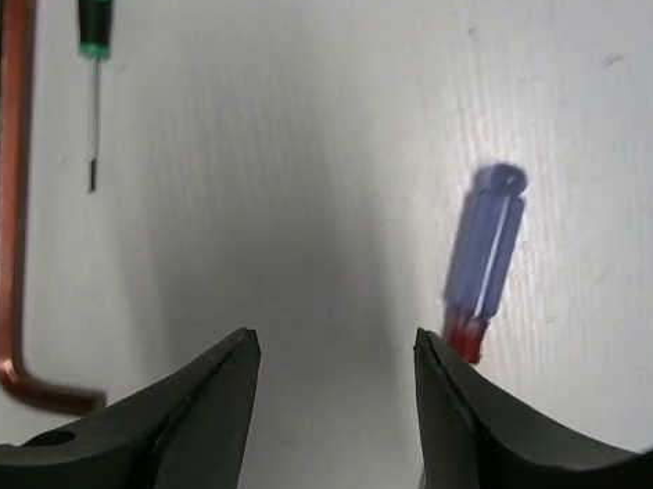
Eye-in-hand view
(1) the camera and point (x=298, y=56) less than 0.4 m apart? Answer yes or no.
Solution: yes
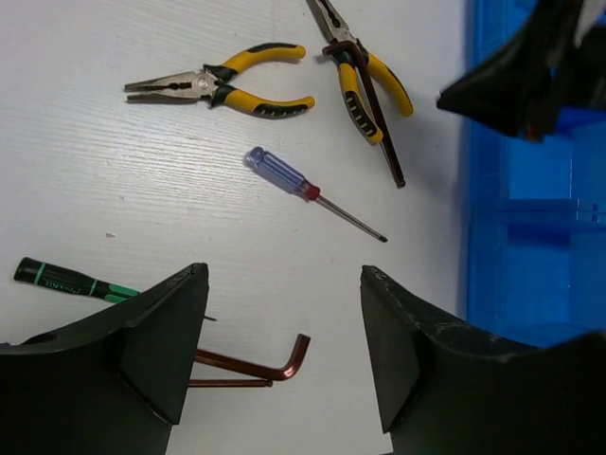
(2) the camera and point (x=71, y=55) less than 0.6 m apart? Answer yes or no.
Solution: yes
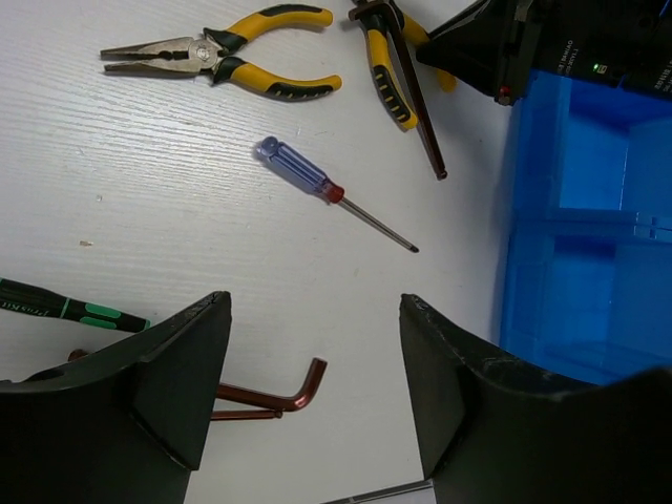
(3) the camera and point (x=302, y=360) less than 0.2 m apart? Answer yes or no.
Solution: no
